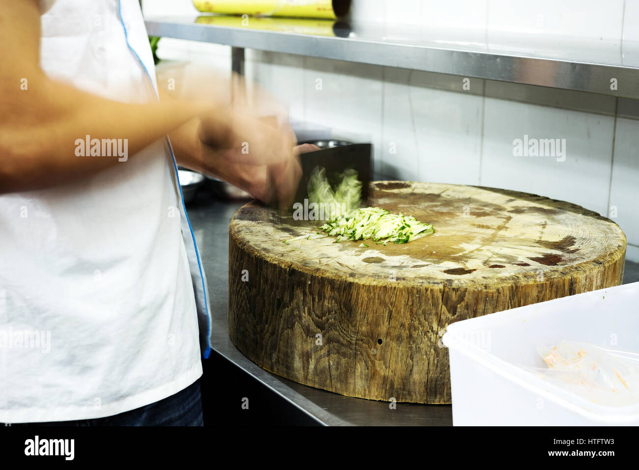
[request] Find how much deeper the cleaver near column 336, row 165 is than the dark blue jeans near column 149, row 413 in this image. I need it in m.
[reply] 0.246
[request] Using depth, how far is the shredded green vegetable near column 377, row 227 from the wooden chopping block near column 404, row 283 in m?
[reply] 0.194
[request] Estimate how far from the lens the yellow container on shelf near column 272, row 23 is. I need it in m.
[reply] 1.784
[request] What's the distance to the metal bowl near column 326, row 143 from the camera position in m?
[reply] 1.987
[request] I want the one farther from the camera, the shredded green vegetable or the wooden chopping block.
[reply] shredded green vegetable
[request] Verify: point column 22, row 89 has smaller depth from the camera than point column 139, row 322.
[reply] Yep.
